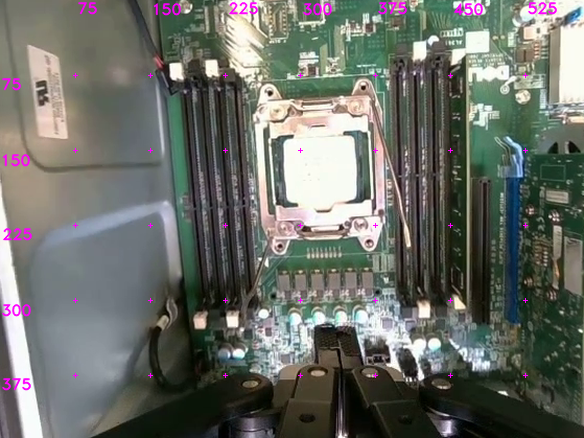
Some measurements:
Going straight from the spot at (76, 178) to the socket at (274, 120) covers 0.118 meters.
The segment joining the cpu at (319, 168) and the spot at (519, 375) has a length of 0.175 meters.
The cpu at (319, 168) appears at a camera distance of 0.243 meters.
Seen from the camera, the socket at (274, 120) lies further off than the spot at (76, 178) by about 0.082 meters.
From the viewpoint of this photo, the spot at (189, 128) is 0.248 meters away.
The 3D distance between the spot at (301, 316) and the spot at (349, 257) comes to 0.049 meters.
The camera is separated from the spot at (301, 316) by 0.265 meters.
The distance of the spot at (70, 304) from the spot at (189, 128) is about 0.130 meters.
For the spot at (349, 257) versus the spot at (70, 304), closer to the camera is the spot at (70, 304).
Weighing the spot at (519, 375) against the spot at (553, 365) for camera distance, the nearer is the spot at (553, 365).
